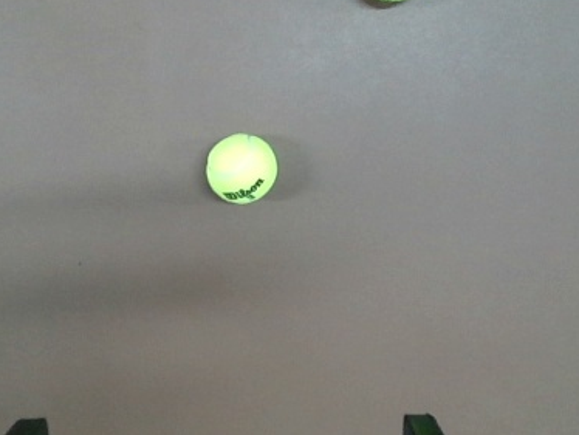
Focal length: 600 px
How far is pixel (106,232) from where the picture was taken? I need it in mm. A rough figure will do. Number only. Answer: 633
From pixel (133,141), how far is pixel (112,384)? I need it in mm. A rough figure will do. Number only. Answer: 275
Let me know the depth of pixel (352,369). I need it in mm. A rough figure will do. Number only. Answer: 665
Please report the distance between the lens and pixel (301,263). I need it in mm. A rough figure will do. Number only. Answer: 641
From where this photo was taken, how far away is pixel (112,384)? I need it in mm. A rough figure will do. Number only. Answer: 669
Quick one: depth of pixel (310,189)? I need it in mm. A rough figure will do. Number only. Answer: 624
